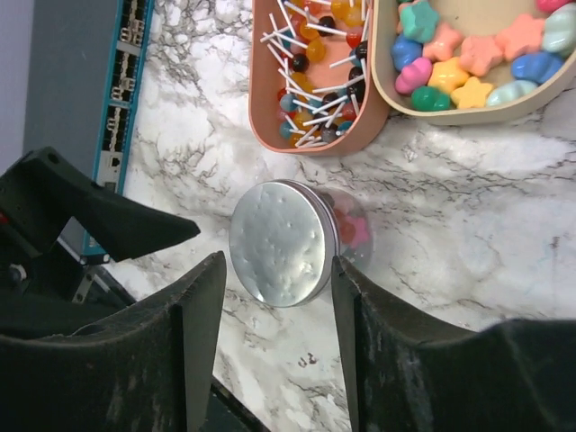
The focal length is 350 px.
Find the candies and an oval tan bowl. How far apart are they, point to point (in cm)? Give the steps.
Candies: pixel (450, 76), depth ≈ 20.6 cm
Oval tan bowl: pixel (468, 112), depth ≈ 17.7 cm
Gap across the image ≈ 3.0 cm
Depth gap = 20.6 - 17.7 = 2.9 cm
Straight-line distance = √(gap across the image² + depth gap²) = √(3.0² + 2.9²) = 4.2 cm
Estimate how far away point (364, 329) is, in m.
0.08
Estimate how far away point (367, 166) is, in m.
0.26
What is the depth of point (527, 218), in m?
0.20
